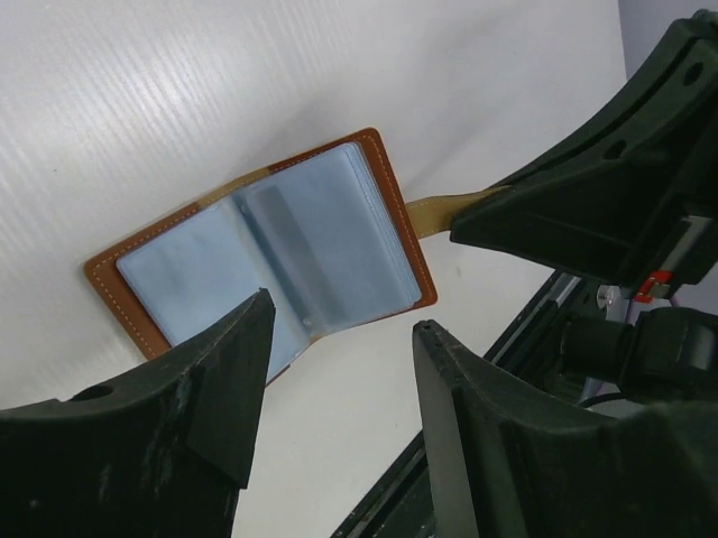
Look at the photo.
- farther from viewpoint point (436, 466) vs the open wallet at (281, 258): the open wallet at (281, 258)
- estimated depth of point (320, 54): 25 cm
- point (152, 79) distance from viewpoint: 19 cm
